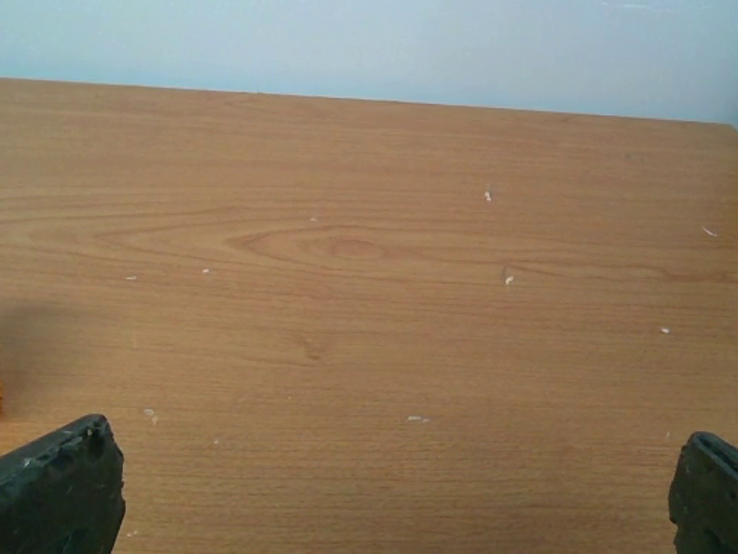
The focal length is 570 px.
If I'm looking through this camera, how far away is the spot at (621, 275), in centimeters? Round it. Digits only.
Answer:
29
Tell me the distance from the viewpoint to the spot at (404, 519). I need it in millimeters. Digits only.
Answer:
195
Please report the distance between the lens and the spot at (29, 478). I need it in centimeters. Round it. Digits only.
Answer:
7
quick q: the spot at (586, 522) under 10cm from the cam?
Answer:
No.
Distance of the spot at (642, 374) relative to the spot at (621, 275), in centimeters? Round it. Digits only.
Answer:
7
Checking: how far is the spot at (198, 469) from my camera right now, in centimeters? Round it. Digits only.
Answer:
21
